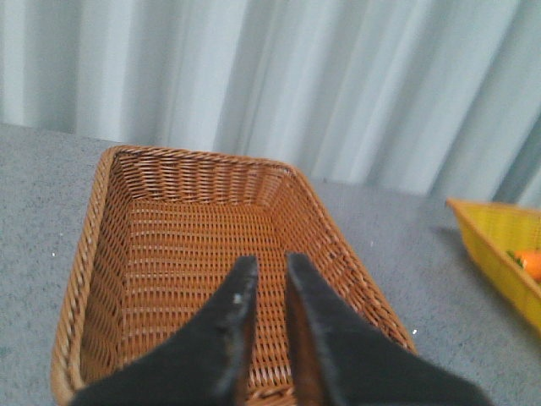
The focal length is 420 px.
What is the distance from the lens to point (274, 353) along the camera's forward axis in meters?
0.34

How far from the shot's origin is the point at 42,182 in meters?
0.49

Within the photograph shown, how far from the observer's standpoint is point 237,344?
7.1 cm

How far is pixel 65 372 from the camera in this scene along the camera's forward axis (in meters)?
0.23

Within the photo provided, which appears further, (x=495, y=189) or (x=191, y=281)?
(x=495, y=189)

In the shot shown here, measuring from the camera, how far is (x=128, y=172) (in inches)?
18.97

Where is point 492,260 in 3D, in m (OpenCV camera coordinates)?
(0.268, 0.091, 0.510)

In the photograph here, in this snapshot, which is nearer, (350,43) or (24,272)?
(24,272)

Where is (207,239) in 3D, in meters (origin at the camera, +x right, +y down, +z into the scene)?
(-0.070, 0.059, 0.456)

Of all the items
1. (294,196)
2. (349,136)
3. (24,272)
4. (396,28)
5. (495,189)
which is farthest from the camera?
(495,189)

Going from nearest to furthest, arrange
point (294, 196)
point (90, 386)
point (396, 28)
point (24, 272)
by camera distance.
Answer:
point (90, 386)
point (24, 272)
point (294, 196)
point (396, 28)

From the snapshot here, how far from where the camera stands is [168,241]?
436mm

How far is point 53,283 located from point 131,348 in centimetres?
10.3

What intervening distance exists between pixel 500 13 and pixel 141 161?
590 mm

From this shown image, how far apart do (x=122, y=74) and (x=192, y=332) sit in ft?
2.09

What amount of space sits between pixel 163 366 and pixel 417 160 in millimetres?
780

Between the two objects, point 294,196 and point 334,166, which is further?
point 334,166

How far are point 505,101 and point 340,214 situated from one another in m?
0.41

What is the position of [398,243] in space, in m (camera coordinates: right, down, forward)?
(0.178, 0.080, 0.583)

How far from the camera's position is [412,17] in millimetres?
646

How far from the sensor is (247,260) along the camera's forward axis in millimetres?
116

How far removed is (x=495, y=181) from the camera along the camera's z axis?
81.3cm

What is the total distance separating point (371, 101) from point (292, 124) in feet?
0.45
